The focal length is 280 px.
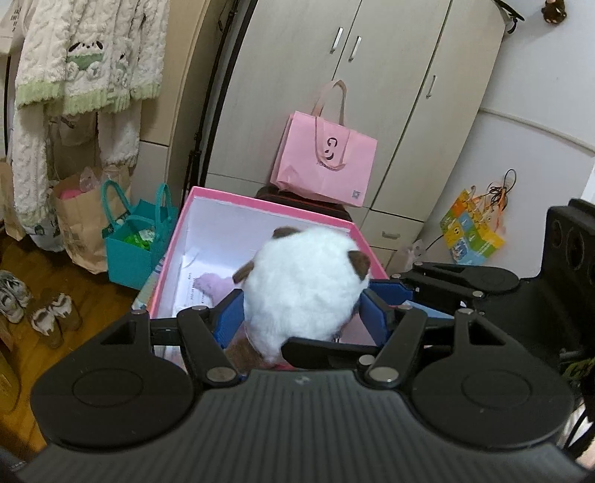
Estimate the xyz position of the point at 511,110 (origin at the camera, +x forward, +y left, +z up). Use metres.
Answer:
(0.838, -0.895, 0.502)

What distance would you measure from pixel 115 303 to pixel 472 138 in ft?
5.617

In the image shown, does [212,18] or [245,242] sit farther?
[212,18]

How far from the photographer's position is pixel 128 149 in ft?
2.947

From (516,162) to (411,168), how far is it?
470 millimetres

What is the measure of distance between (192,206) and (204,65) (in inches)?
37.34

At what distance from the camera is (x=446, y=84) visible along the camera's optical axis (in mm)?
922

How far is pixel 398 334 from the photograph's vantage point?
7.9cm

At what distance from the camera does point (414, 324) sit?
8.6 centimetres

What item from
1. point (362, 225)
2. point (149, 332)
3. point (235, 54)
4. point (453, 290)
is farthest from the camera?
point (362, 225)

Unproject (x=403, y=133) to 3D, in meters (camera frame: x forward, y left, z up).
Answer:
(1.020, -0.415, 0.385)

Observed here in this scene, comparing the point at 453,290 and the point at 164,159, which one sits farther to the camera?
the point at 164,159

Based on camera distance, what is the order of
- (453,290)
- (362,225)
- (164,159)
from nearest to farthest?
(453,290)
(164,159)
(362,225)

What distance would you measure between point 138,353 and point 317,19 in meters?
1.003

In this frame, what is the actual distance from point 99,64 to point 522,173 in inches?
55.17

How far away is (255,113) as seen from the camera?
0.886 m

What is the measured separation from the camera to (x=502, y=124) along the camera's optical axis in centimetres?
89.8

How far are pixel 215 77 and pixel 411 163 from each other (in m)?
0.881

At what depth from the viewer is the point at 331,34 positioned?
2.527ft

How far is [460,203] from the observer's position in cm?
97.5

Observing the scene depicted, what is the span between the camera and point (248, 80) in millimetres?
819

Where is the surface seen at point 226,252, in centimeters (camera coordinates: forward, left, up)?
(34.1, 9.3, -3.0)
